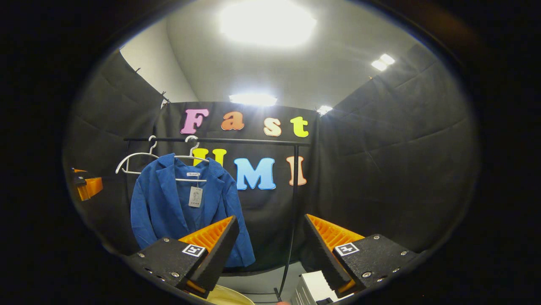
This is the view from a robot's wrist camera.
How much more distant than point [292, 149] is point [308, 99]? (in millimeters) about 1620 mm
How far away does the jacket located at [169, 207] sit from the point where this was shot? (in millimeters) about 322 mm
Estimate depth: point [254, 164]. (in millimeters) about 1137 mm
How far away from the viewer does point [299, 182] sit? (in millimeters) about 1163 mm
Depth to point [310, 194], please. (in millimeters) about 1158 mm
